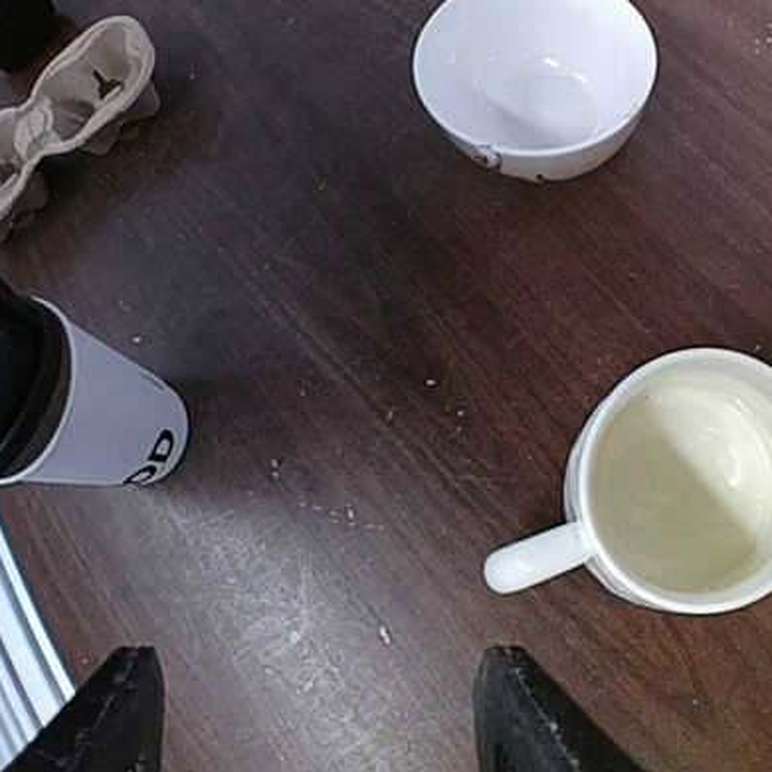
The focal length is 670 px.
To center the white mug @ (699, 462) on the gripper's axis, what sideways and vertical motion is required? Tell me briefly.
It's 16.7 cm right and 6.8 cm down.

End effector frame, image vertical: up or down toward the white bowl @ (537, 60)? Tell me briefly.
Up, in its own frame.

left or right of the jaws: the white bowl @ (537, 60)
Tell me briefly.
Right, that's it.

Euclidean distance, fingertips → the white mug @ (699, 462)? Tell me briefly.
About 23.2 cm straight-line.

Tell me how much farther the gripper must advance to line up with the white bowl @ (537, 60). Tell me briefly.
I'd say 29.9 cm.

